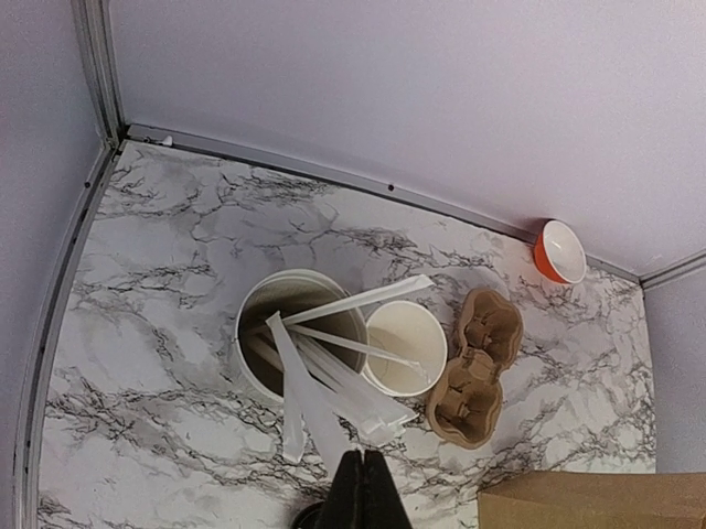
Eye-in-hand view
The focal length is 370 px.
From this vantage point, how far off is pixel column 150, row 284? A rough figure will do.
0.38 m
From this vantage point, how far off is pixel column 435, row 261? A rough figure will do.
0.54 m
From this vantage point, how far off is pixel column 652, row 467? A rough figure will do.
0.58 m
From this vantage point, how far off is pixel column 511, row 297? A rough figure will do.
0.57 m
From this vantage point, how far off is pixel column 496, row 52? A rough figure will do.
0.33 m
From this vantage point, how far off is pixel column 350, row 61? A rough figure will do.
0.37 m
